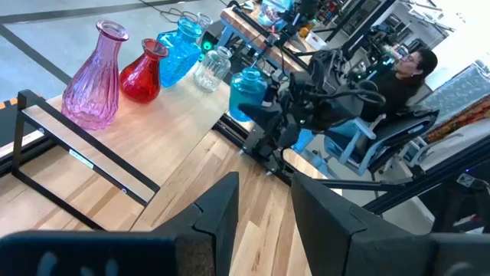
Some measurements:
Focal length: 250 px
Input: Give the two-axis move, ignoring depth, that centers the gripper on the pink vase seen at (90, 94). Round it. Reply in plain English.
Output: Correction is 21 cm left and 0 cm up.
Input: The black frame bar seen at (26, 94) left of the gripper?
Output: Yes.
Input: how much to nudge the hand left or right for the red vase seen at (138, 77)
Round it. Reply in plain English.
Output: Looks like 19 cm left.
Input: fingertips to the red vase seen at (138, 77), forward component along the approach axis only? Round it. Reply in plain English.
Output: About 32 cm along the axis.
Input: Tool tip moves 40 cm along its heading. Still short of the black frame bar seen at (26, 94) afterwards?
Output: No.
